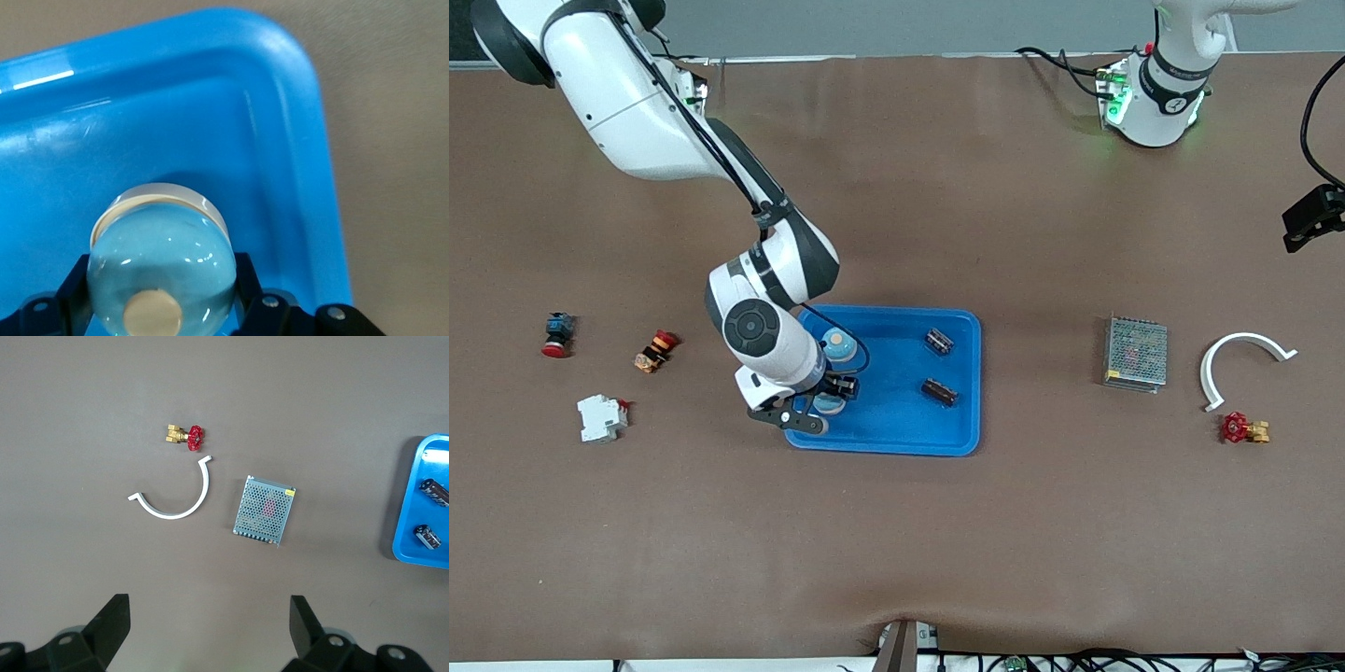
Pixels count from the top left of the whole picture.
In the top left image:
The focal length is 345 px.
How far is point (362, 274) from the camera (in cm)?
16.5
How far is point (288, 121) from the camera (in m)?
0.125
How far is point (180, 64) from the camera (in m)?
0.132
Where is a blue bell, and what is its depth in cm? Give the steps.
Location: (160, 277)
Endpoints: (87, 268), (236, 268)
Span in pixels = 236 - 87 = 149 px
Actual span ≈ 5.6 cm
Depth = focal length · actual span / span in pixels = 345 · 5.6 / 149 = 13.0 cm
